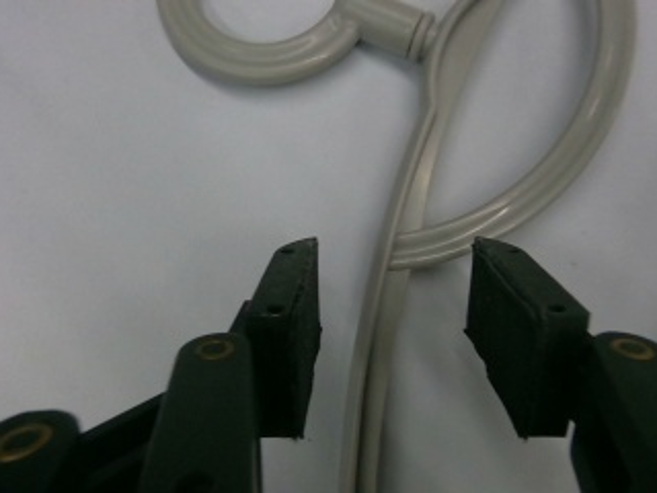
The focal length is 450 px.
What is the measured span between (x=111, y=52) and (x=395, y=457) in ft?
0.448

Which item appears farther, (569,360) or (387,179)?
(387,179)

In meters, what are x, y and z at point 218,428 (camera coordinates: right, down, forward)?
(-0.013, 0.021, 0.053)

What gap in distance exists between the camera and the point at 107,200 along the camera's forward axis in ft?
0.417

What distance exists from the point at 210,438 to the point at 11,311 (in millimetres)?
104

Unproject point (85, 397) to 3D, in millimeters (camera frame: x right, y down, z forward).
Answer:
(-64, 40, 122)

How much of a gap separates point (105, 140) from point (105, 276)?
1.50 inches

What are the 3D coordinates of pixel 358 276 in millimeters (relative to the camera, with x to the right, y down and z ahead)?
(8, 8, 120)

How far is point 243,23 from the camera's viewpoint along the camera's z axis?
128 millimetres

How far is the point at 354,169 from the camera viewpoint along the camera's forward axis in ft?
0.401

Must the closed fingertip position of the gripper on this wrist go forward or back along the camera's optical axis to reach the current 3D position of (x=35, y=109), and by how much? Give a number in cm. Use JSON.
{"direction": "forward", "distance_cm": 2.0}

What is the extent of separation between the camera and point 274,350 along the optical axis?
70mm

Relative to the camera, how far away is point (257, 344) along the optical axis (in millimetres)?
70

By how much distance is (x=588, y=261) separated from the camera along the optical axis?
115 millimetres

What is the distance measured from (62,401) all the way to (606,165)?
16.0 centimetres

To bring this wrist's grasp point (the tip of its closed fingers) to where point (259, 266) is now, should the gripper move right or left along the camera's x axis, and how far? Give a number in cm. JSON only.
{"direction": "left", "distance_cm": 3.5}

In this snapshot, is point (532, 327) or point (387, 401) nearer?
point (532, 327)

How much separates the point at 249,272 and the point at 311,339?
4.2 centimetres

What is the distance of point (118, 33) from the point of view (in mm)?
132

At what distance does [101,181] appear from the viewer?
128mm

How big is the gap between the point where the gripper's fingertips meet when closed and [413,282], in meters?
0.010

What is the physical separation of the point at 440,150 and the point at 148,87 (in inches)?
3.31

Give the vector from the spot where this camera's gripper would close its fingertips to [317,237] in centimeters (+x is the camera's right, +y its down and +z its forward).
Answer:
(-1.9, -0.9, 1.0)

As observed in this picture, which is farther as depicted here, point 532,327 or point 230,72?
point 230,72

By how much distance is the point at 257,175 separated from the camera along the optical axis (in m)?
0.124
